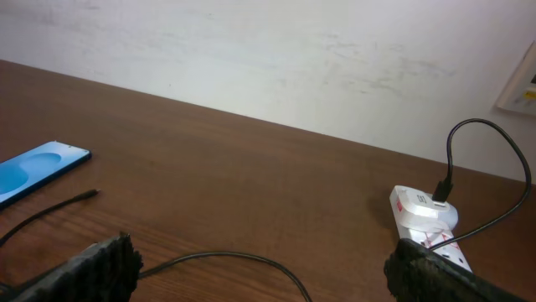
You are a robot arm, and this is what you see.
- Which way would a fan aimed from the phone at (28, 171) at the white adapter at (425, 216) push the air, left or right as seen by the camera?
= right
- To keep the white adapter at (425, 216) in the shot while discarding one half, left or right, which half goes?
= left
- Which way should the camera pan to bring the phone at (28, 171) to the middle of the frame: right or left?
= left
